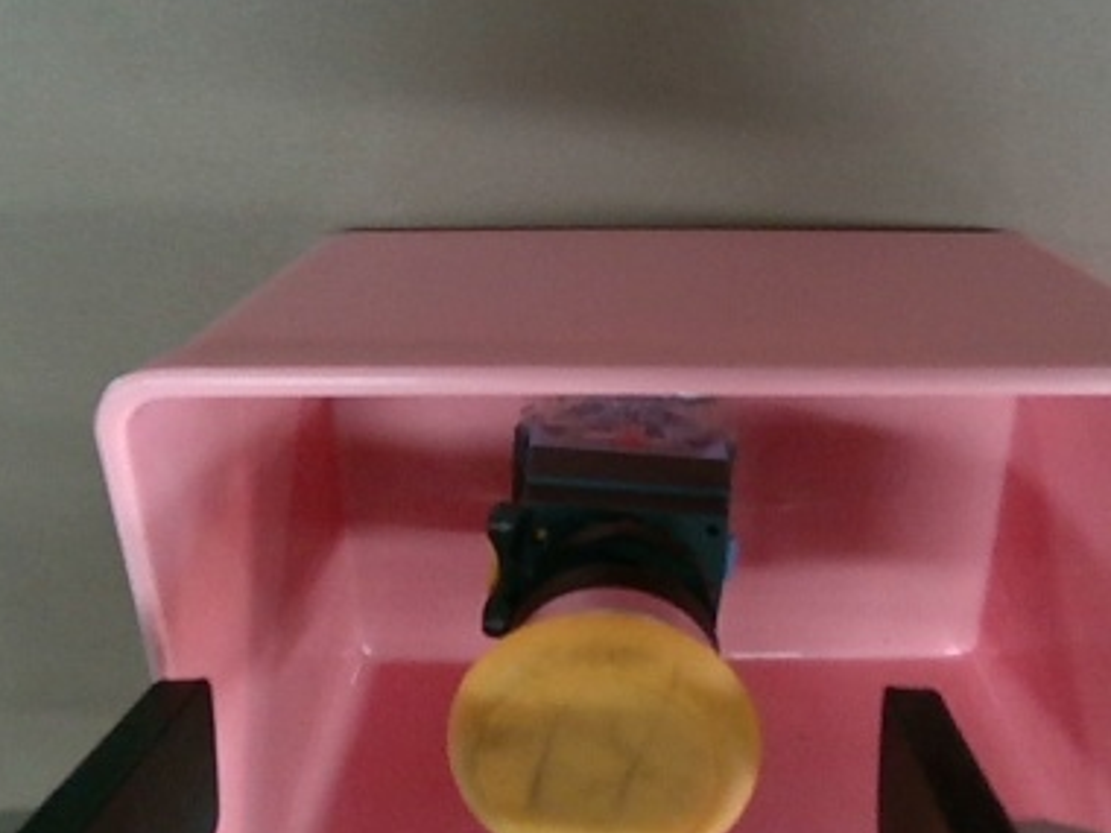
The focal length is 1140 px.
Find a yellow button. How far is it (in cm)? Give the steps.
Position in the image: (603, 735)
Opposite edges: (448, 743), (758, 743)
Size in pixels = 758 - 448 = 310 px
Physical size ~ 3.7 cm
Distance = focal length * physical size / size in pixels = 1140 * 3.7 / 310 = 13.6 cm
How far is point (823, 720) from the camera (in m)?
0.218
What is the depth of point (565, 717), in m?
0.132
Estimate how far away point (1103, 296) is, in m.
0.162
